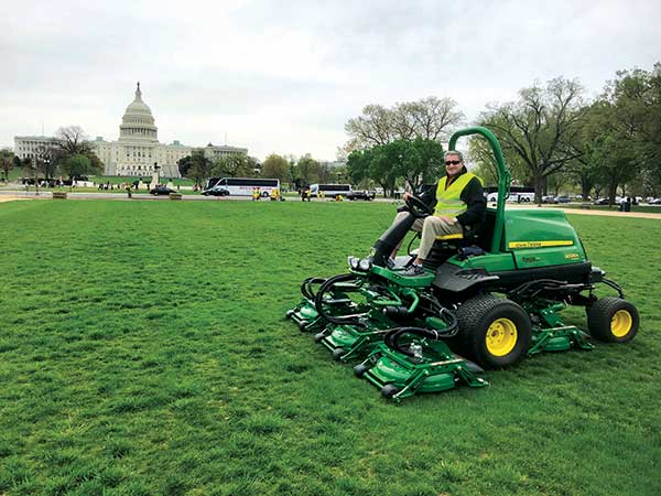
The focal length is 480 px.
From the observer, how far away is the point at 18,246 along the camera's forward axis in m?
12.9

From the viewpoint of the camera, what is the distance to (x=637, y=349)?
19.6 ft

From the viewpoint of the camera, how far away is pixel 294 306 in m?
7.52

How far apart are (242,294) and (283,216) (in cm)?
1869

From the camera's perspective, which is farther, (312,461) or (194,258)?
(194,258)

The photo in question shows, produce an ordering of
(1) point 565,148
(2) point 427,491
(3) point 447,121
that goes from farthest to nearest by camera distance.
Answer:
(3) point 447,121
(1) point 565,148
(2) point 427,491

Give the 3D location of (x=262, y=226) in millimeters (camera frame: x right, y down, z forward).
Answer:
(-2896, -918, 20500)

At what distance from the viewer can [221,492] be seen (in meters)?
3.04

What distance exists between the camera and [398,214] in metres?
6.28

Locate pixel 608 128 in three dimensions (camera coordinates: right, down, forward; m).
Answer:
(27.10, -11.64, 46.72)

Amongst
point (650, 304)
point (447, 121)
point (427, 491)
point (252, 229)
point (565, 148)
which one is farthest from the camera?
point (447, 121)

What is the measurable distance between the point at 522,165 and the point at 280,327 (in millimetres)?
72595

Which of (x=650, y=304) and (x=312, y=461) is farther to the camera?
(x=650, y=304)

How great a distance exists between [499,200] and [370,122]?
76.4 m

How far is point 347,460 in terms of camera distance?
3424 millimetres

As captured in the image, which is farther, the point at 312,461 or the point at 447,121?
the point at 447,121

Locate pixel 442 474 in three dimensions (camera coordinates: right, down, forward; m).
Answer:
(0.77, 1.55, 3.28)

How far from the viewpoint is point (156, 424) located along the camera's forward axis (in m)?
3.83

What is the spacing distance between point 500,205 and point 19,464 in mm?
5167

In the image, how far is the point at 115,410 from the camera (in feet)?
13.3

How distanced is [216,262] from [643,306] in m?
8.67

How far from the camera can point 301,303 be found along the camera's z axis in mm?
6926

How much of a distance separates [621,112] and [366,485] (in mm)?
50510
